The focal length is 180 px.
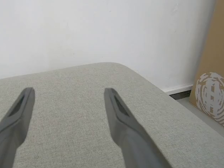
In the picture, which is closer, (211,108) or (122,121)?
(122,121)

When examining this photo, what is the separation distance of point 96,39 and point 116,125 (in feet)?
1.981

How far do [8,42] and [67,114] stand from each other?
0.387 metres

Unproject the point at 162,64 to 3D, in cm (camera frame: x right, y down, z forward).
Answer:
(21.7, -8.8, 85.6)

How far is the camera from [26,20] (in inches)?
20.41

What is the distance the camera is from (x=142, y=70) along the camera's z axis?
2.704 ft

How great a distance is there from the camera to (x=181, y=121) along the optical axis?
1.117ft

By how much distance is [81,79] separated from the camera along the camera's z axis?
447 millimetres

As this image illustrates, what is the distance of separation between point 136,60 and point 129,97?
1.392ft

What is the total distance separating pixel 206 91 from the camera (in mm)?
887

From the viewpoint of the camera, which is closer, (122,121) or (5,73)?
(122,121)

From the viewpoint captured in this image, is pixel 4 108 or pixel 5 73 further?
pixel 5 73

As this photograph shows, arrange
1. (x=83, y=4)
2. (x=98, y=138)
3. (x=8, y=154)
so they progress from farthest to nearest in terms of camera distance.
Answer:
(x=83, y=4) → (x=98, y=138) → (x=8, y=154)

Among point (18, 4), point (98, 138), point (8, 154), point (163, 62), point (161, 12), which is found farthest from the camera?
point (163, 62)

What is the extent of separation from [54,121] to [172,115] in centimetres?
21.1

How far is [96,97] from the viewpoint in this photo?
1.228ft

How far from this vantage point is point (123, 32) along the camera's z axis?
2.265 feet

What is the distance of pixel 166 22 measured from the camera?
75.4 cm

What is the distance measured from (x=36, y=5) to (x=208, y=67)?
74.6 cm

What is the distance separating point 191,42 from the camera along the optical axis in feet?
2.831

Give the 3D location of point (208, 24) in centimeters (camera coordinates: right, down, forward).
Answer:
(41.4, -26.1, 85.5)

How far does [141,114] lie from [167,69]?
1.939ft

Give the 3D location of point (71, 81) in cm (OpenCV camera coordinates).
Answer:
(-10.1, -0.5, 42.9)
